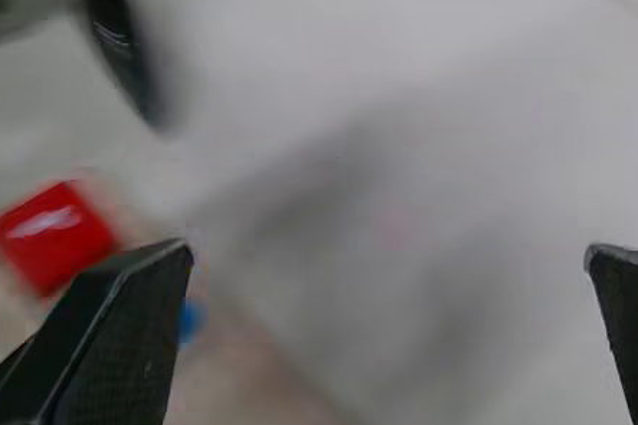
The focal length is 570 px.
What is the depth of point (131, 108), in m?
0.22
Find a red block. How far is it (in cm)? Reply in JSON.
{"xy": [51, 235], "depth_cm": 17.7}
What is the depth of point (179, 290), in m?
0.10
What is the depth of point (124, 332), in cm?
7.3
